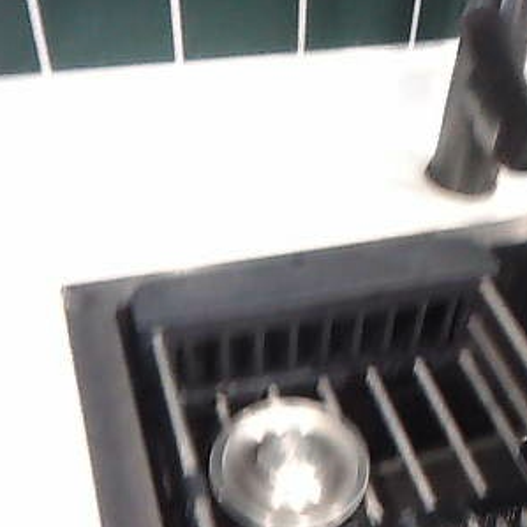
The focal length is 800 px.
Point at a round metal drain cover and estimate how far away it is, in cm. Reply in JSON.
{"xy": [286, 467], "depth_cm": 42.9}
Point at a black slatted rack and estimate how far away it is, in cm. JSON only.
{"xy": [432, 520], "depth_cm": 43.1}
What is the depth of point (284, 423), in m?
0.450
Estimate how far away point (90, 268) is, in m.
0.443
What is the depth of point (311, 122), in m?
0.536
